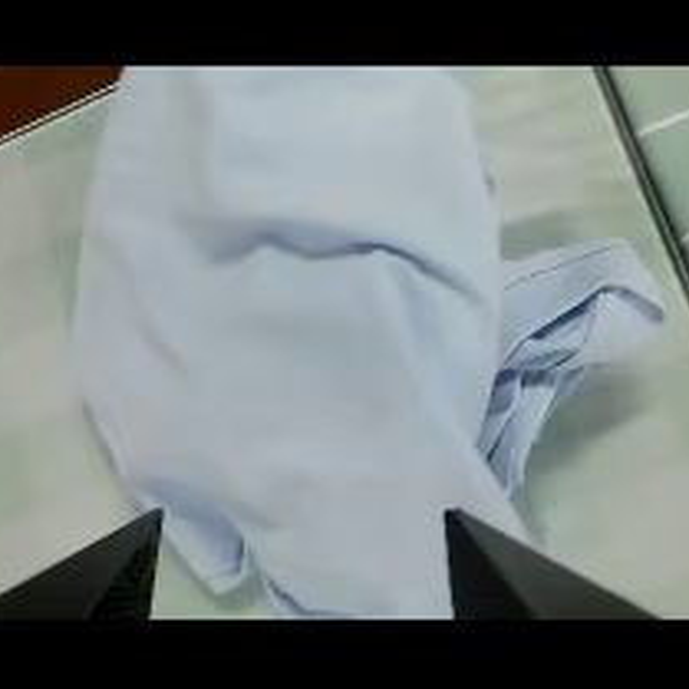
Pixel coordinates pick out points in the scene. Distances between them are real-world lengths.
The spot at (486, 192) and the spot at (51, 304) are 21 centimeters apart.
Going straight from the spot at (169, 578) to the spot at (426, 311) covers 17 centimeters.
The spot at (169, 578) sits 34 centimeters from the camera.
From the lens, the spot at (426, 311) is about 34 centimeters away.
